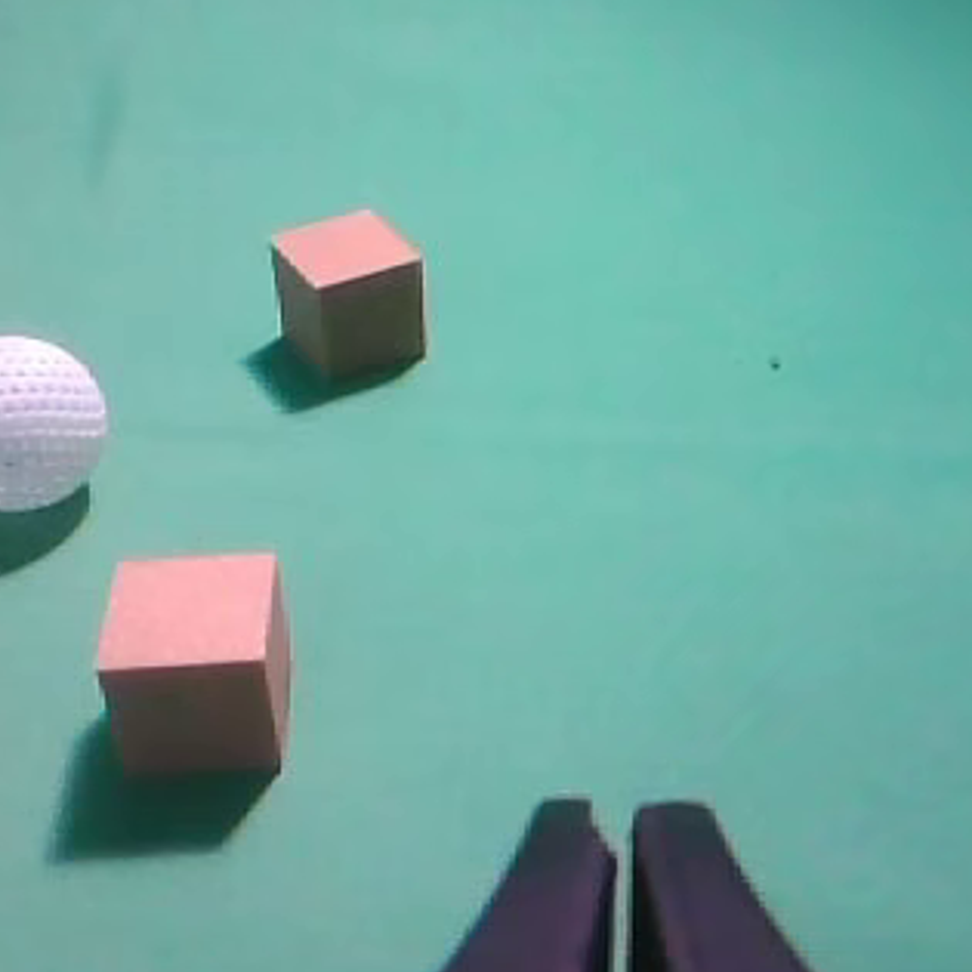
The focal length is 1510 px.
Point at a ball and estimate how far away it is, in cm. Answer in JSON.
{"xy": [16, 421], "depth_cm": 32.6}
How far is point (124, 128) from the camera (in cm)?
50.6
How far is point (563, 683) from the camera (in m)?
0.309
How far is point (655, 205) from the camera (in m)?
0.474
